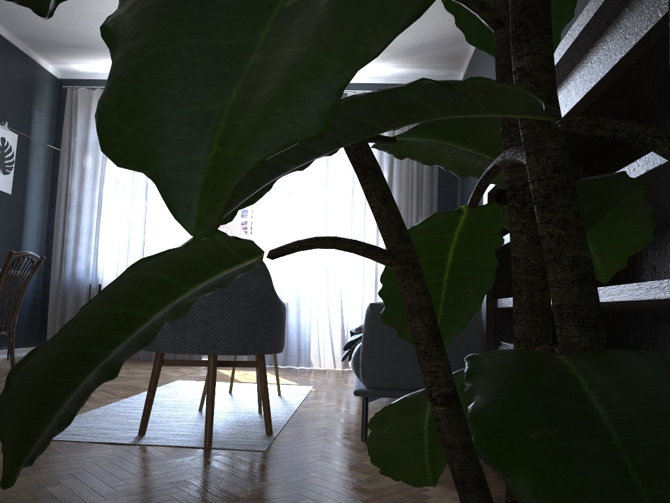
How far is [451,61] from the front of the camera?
562cm

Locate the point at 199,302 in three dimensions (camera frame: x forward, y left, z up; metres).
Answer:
(2.28, 0.53, -0.17)

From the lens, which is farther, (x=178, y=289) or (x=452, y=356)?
(x=452, y=356)

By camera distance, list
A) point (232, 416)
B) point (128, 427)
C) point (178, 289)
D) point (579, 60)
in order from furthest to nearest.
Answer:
point (232, 416), point (128, 427), point (579, 60), point (178, 289)

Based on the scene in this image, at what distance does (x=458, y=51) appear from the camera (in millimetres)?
5391

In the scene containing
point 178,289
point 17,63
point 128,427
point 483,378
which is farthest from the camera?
point 17,63

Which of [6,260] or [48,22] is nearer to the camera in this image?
[6,260]

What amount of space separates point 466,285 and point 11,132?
5.90 m

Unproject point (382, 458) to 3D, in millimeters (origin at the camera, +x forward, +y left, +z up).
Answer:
(460, -38, -156)

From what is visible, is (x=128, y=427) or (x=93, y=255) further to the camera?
(x=93, y=255)

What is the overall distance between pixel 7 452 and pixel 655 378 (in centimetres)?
27

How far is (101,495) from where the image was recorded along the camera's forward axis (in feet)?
5.38

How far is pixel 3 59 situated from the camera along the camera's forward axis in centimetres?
533

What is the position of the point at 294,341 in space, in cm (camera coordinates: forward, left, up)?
(563, 40, -78)

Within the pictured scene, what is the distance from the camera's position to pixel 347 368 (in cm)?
559

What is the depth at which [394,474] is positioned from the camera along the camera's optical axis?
47 centimetres

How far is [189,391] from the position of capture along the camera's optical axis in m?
3.73

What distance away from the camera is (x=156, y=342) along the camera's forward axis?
2324mm

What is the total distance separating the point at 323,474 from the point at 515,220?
1808 mm

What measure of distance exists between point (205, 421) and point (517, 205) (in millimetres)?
2170

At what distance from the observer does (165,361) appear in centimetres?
247

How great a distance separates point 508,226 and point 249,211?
19.5 ft

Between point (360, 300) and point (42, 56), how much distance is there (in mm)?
4032
